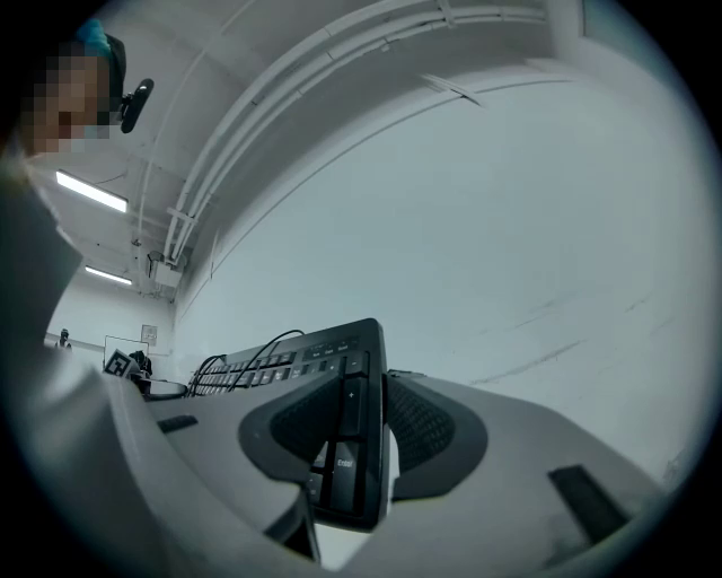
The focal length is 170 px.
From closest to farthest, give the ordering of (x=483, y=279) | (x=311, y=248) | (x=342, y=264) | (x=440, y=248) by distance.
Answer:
(x=483, y=279)
(x=440, y=248)
(x=342, y=264)
(x=311, y=248)

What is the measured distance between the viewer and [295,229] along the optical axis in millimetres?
823

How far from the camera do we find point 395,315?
47.2 centimetres

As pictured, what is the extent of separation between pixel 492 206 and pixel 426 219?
0.203 m

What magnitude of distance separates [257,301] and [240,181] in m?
2.067

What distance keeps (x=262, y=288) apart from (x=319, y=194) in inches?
22.99

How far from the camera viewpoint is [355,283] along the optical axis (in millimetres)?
562

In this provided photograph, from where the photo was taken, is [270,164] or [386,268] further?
[270,164]

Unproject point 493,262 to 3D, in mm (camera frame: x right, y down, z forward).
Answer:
(341, -58, 374)

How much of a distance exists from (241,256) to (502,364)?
1528mm

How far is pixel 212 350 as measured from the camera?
111.3 cm

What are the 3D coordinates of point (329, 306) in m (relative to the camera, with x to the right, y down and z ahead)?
(-0.112, 0.076, 0.592)

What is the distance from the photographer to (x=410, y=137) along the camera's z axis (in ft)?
2.001

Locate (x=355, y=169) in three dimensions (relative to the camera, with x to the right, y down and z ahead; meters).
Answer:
(-0.027, -0.544, 0.715)

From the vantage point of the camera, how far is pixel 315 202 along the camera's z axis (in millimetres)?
797

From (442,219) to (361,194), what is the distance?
353mm

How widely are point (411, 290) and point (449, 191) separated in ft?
1.144

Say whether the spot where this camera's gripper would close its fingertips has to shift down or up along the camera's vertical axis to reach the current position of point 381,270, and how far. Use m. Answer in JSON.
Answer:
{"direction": "up", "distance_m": 0.099}

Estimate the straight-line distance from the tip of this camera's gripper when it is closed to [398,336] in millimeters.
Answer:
374

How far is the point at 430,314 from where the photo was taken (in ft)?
1.401

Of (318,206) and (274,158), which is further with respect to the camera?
(274,158)

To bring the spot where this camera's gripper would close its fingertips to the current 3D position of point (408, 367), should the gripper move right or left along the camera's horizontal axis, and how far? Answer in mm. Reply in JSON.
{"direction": "right", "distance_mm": 133}

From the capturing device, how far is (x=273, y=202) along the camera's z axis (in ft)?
3.506

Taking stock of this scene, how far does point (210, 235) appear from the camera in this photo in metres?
2.050

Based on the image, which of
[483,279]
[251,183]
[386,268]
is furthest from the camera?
[251,183]

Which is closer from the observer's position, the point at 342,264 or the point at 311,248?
the point at 342,264

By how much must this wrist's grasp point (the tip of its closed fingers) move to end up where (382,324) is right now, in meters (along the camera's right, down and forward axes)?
(0.069, 0.062, 0.378)
